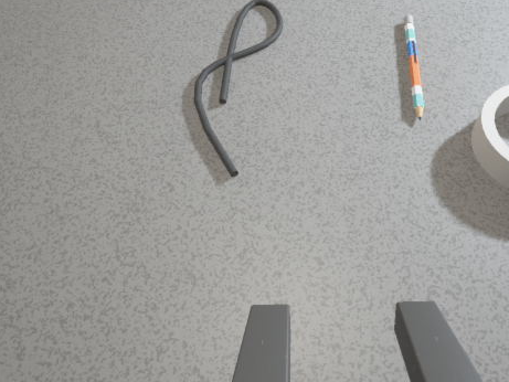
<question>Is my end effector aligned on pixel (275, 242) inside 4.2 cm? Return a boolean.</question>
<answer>false</answer>
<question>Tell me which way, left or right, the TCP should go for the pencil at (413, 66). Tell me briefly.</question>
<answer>Right, that's it.</answer>
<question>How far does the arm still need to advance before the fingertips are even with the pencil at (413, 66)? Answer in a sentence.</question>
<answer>The pencil at (413, 66) is 29.2 cm ahead.</answer>
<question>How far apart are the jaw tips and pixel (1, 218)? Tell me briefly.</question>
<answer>30.3 cm away.</answer>
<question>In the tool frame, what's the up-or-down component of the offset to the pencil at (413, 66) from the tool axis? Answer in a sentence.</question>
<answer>Nudge it 2.4 cm up.</answer>
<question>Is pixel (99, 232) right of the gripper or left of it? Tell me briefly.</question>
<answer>Hmm, left.</answer>
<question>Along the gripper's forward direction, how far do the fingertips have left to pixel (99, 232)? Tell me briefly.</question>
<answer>Something like 17.5 cm.</answer>
